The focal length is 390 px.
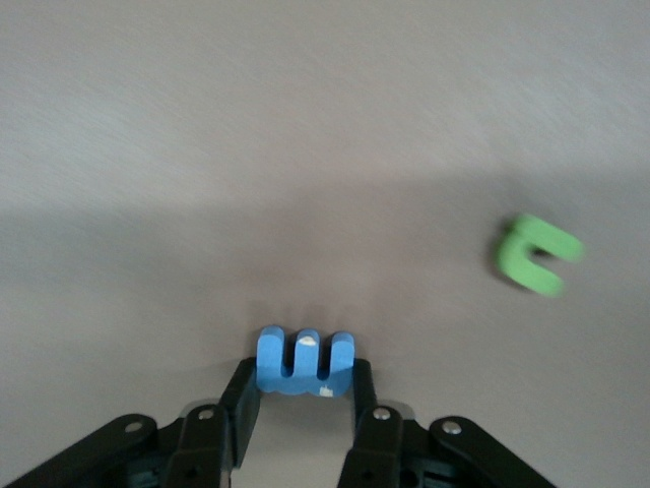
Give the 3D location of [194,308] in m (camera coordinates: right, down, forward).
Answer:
(-0.052, 0.023, 0.152)

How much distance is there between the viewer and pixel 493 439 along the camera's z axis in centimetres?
10.4

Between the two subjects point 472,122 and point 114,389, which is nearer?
point 472,122

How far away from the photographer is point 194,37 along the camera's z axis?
0.13m

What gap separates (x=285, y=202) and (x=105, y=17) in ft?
0.29

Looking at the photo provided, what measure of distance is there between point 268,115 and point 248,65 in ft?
0.06

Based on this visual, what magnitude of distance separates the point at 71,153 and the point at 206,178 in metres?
0.05

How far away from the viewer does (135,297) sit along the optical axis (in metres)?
0.15

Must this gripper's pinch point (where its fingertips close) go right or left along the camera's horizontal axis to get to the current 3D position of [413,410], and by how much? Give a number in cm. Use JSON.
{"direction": "right", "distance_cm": 4.5}

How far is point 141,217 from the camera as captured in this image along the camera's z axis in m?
0.15

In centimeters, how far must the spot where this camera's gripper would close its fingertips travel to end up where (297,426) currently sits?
1.1

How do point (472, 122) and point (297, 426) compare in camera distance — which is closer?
point (472, 122)

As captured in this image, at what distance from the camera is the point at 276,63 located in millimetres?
135

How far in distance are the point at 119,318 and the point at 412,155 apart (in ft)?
0.42

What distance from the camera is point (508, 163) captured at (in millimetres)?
140

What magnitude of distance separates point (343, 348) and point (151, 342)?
2.99 inches

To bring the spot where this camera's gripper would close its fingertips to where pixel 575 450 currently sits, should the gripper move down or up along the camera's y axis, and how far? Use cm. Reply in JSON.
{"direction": "down", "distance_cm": 2.1}

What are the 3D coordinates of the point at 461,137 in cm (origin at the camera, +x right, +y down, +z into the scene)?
(4.7, -3.9, 13.9)

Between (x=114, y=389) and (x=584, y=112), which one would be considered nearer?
(x=584, y=112)

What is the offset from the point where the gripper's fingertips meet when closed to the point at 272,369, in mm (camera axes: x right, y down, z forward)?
(-10, -18, -19)

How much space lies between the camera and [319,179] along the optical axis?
0.466 ft

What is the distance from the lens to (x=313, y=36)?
0.13 m

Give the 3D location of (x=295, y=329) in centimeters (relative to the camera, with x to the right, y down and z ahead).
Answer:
(-1.3, 3.2, 15.2)

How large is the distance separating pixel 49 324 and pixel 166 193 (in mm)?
72

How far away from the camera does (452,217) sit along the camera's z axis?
14.4cm
